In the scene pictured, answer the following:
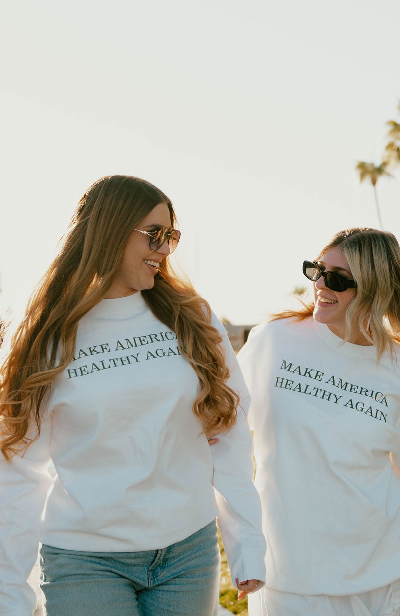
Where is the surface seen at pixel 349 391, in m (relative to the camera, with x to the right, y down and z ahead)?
(0.46, 0.25, 2.99)

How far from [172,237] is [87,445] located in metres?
0.71

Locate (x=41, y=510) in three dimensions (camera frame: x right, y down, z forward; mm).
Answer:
(-457, 584, 2863)

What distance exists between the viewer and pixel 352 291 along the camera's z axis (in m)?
3.11

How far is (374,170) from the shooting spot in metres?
60.4

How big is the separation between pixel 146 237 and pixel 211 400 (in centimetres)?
53

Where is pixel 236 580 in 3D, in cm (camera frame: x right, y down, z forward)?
(11, 77, 281)

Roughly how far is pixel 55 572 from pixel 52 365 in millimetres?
572

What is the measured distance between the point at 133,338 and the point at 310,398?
0.56 m

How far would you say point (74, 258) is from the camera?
297cm

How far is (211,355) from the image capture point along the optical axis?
2889 mm

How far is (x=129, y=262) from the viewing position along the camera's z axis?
2.94 m

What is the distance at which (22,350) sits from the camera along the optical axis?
2887 millimetres

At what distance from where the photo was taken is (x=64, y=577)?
2692 mm

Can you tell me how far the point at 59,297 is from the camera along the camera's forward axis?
2940 mm

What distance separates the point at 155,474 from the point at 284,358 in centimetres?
58

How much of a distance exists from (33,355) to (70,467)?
13.4 inches

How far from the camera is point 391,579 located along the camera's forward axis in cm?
290
